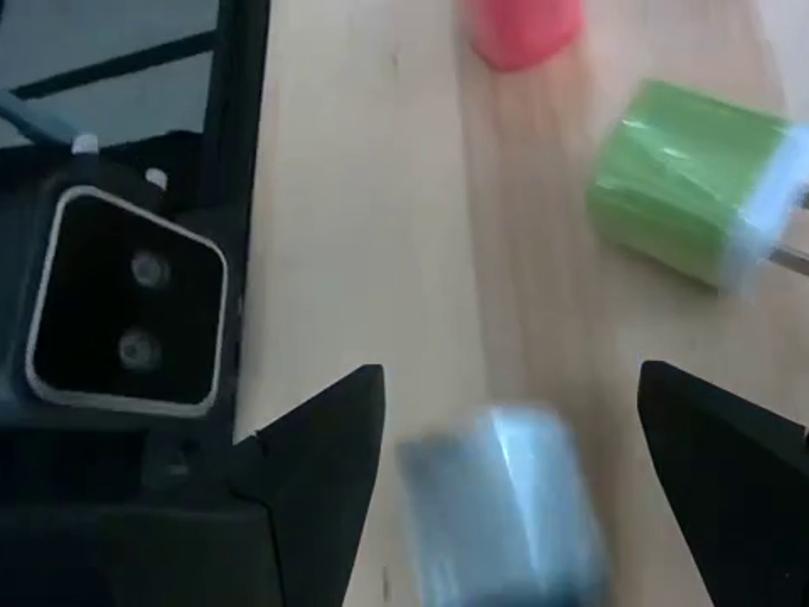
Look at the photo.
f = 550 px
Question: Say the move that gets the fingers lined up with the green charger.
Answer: 3.0 centimeters to the right, 4.4 centimeters up.

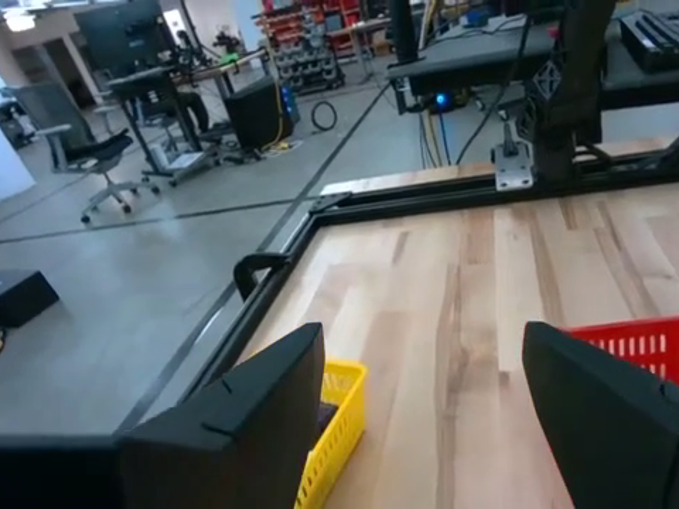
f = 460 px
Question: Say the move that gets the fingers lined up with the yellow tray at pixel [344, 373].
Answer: 4.3 centimeters to the left, 15.3 centimeters down.

